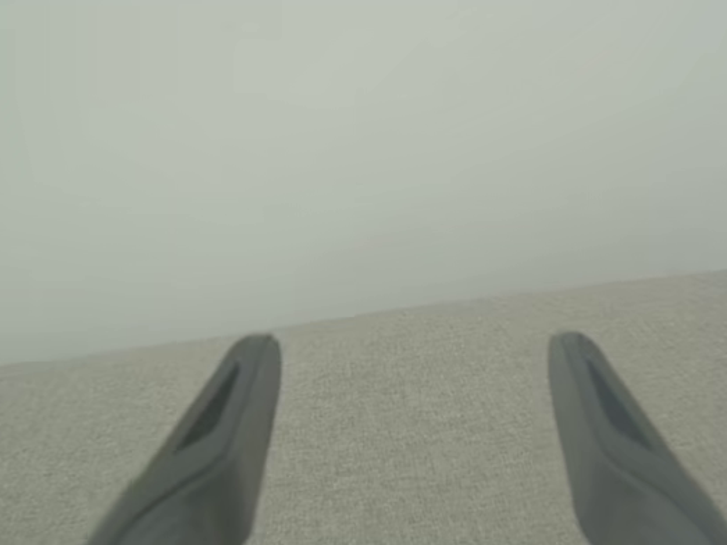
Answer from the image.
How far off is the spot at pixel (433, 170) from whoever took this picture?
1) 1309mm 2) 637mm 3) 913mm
2)

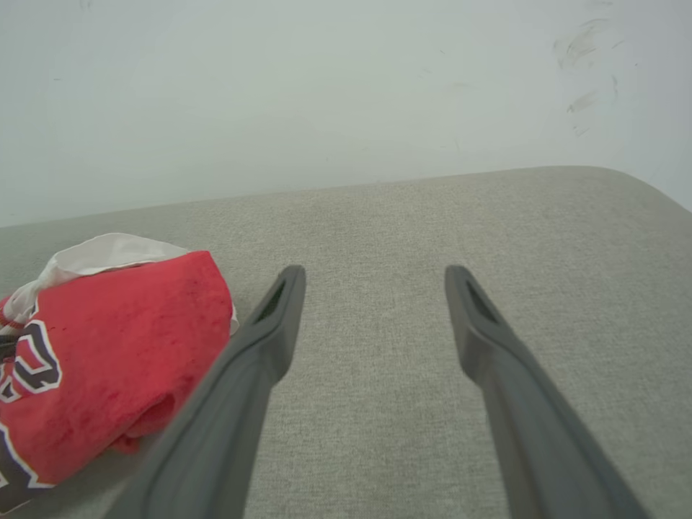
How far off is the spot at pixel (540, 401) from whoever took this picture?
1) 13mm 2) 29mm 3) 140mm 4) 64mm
4)

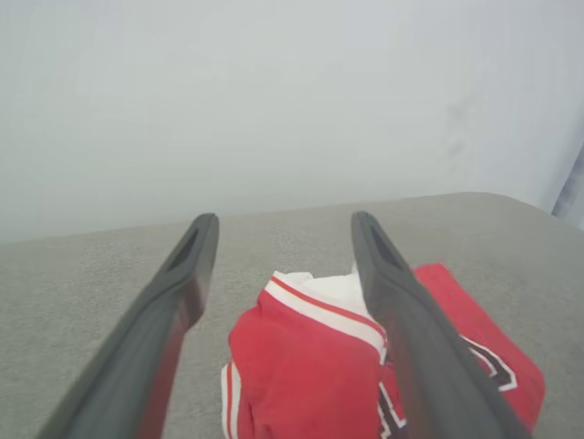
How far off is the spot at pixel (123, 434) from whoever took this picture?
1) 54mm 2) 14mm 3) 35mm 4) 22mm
1)

